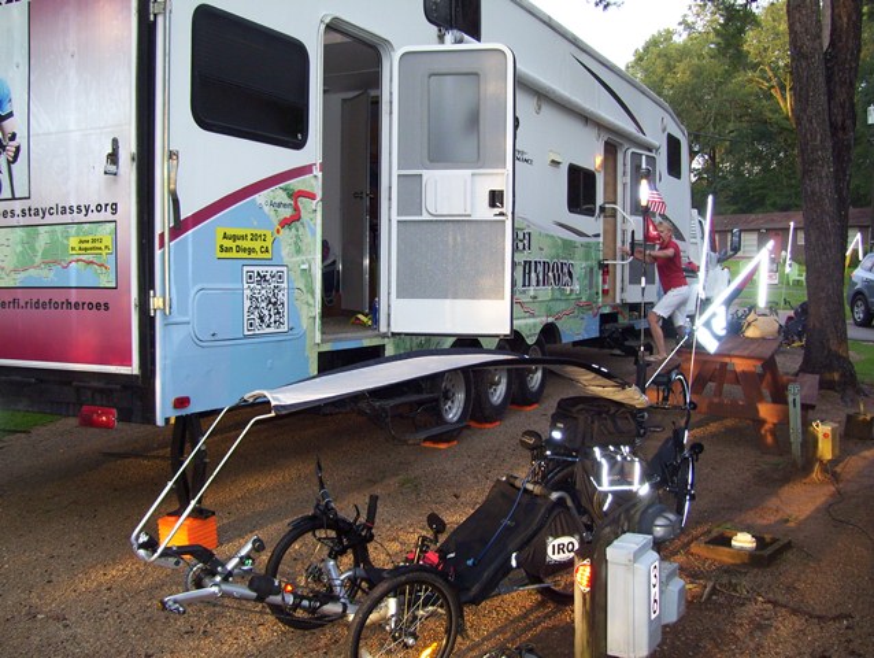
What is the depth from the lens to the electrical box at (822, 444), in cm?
677.5
